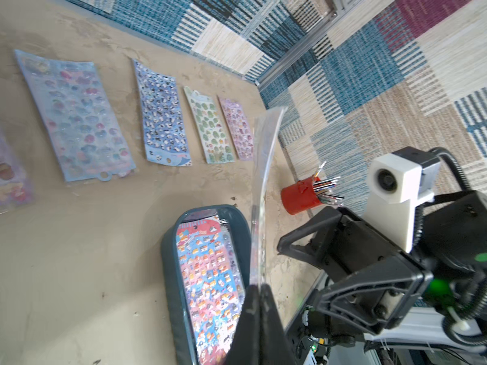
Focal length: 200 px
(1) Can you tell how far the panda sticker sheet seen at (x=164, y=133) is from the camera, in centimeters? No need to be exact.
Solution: The panda sticker sheet seen at (x=164, y=133) sits about 42 cm away.
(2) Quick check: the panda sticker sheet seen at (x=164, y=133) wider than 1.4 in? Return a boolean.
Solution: true
